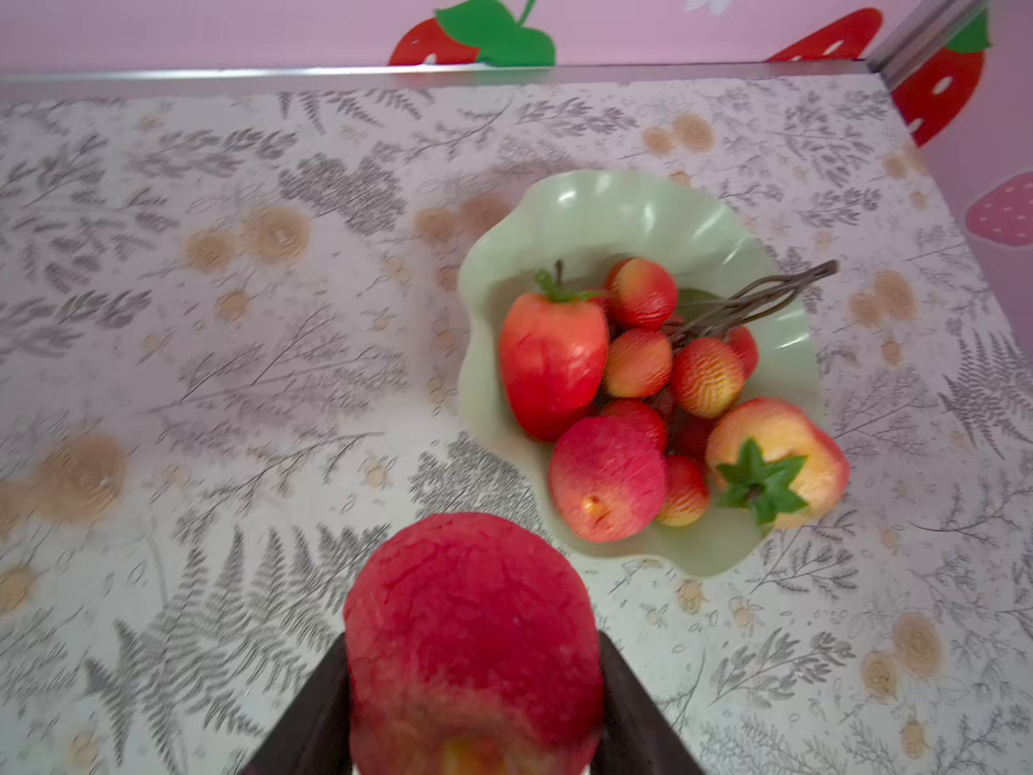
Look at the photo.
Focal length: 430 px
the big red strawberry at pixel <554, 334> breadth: 0.060 meters
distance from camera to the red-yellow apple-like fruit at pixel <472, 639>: 0.069 meters
